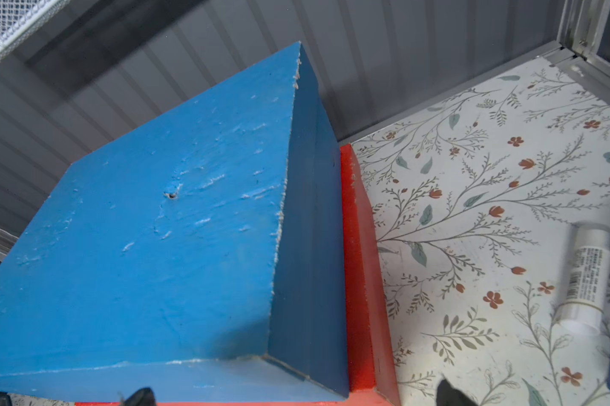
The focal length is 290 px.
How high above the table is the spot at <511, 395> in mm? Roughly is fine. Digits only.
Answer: 0
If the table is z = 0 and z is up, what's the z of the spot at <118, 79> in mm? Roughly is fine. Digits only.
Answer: 254
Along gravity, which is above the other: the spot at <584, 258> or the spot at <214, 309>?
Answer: spot at <214, 309>
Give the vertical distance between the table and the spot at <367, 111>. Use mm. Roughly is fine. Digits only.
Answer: 16
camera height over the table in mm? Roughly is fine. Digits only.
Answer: 331
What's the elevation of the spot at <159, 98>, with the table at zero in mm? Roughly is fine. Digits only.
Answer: 203
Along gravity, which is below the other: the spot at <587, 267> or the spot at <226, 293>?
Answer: spot at <587, 267>
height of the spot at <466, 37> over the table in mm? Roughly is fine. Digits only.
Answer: 54
